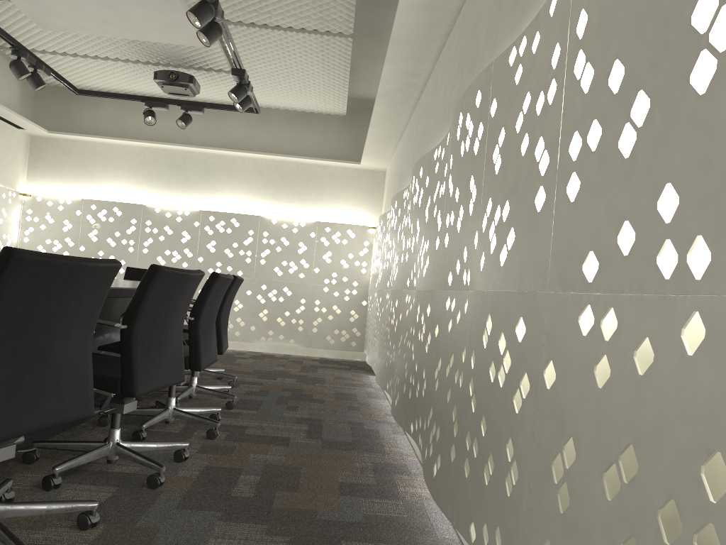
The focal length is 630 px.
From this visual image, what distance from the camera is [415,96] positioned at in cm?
408

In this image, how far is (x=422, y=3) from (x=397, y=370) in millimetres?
1797

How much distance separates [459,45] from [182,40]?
1908 millimetres

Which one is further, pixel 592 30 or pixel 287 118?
pixel 287 118

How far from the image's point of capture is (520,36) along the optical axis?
1586 millimetres

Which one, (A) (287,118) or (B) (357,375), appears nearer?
(B) (357,375)

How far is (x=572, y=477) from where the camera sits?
0.97 metres

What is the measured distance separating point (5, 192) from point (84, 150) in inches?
35.0

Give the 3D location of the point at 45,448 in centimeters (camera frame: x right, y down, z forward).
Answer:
(-125, 69, 247)

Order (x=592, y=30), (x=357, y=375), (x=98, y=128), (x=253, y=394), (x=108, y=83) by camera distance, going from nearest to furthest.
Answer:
(x=592, y=30)
(x=253, y=394)
(x=357, y=375)
(x=108, y=83)
(x=98, y=128)

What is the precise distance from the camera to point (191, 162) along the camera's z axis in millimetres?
6591

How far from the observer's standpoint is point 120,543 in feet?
5.50

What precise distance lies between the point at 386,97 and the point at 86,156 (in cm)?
385

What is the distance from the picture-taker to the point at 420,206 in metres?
3.03

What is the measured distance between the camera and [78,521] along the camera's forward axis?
68.6 inches

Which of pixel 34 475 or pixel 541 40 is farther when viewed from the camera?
pixel 34 475

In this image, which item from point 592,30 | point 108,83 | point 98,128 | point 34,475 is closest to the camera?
point 592,30

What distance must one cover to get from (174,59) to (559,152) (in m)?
4.70

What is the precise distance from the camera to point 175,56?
5135 millimetres

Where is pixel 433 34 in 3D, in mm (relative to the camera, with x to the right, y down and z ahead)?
(348, -1173, 3101)

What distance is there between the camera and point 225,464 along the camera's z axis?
248 cm

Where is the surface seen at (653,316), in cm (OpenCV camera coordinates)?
(37, 6, 81)

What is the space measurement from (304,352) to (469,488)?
506cm
